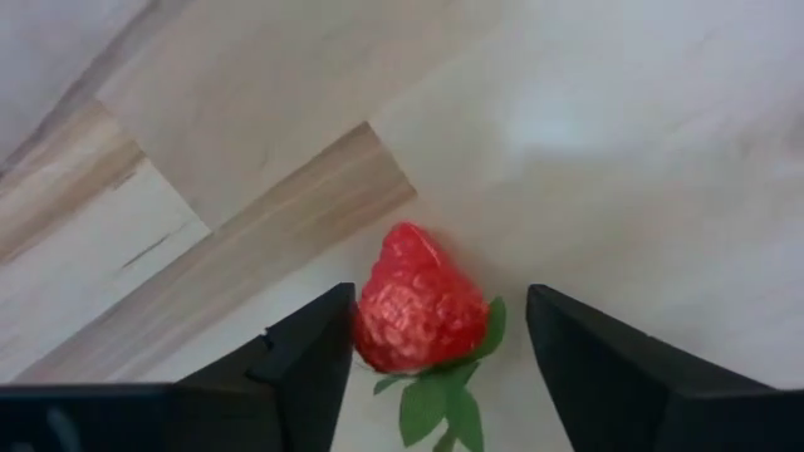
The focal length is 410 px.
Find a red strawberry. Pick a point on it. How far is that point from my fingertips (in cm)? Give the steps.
Where the fingertips would meet: at (443, 301), depth ~ 11.0 cm
Red strawberry: at (422, 308), depth ~ 8.9 cm
Forward = object depth - fingertip depth = 8.9 - 11.0 = -2.1 cm
Right of the fingertips ~ -0.6 cm
Down from the fingertips ~ -0.2 cm
Total distance = sqrt(forward**2 + right**2 + down**2) = sqrt((-2.1)**2 + (-0.6)**2 + (-0.2)**2) = 2.2 cm
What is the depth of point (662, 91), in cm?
9.3
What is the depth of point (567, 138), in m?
0.098
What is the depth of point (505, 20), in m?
0.091
